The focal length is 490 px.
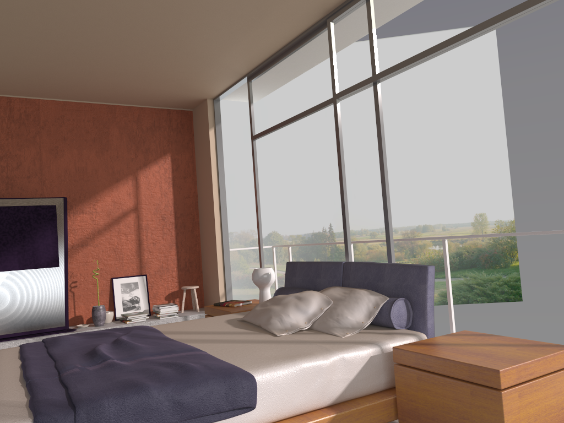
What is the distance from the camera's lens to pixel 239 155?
24.1 m

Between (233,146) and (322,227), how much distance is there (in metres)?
5.93

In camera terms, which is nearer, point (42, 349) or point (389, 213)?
point (42, 349)

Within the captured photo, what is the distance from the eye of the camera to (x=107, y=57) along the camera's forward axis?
5036 millimetres

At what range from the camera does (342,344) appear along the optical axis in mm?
2644

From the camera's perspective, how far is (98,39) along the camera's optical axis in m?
4.61

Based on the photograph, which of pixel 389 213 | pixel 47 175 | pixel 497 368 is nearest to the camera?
pixel 497 368

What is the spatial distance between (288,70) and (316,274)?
2872 millimetres

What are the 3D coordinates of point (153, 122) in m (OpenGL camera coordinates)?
(-1.81, 1.25, -6.87)

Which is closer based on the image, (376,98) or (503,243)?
(376,98)

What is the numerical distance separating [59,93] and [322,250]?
59.4 ft

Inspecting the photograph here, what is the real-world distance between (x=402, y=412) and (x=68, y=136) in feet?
17.9

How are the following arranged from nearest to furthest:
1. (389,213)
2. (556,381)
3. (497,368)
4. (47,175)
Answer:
(497,368)
(556,381)
(389,213)
(47,175)

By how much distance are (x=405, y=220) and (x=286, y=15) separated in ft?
63.3

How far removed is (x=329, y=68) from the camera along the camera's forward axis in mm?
23576

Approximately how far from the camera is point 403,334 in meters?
2.79

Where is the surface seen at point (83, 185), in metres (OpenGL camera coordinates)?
(-2.57, 0.33, -6.34)

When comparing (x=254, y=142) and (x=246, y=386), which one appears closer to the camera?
(x=246, y=386)

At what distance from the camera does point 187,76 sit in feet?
19.0

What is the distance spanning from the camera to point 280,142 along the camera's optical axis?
78.1 feet

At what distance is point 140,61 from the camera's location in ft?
17.1

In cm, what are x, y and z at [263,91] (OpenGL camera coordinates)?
(-25, 161, -655)

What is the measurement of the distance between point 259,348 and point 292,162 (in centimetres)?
2122
